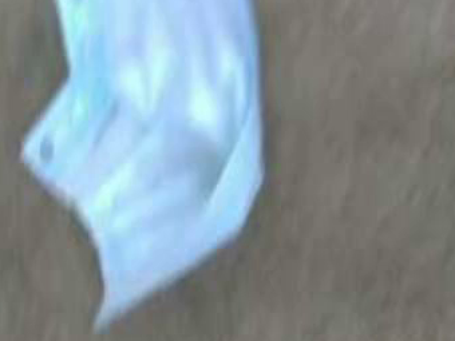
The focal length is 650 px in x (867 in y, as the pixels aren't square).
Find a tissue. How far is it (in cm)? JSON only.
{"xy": [154, 123], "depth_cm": 28.3}
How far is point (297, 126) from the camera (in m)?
0.287
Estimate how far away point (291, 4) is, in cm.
29.3
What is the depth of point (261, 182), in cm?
28.7
